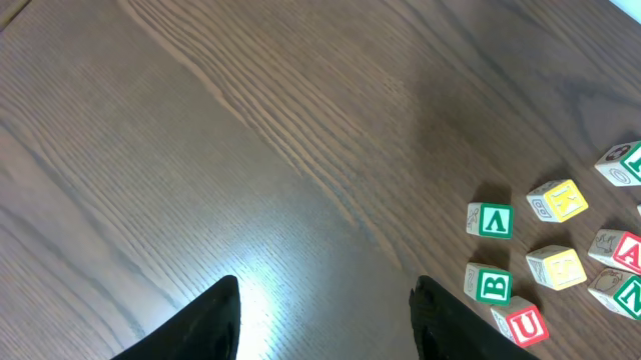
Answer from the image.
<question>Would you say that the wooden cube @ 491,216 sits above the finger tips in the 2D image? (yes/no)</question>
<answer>yes</answer>
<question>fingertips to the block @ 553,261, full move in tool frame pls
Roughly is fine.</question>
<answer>right by 21 centimetres; down by 12 centimetres; forward by 16 centimetres</answer>
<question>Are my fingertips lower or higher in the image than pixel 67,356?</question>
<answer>higher</answer>
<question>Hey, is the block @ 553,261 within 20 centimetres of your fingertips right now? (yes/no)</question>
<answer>no</answer>
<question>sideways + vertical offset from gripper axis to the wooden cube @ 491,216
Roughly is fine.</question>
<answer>right by 15 centimetres; down by 9 centimetres</answer>
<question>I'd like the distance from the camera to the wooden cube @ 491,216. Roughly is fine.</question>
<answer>~30 centimetres</answer>
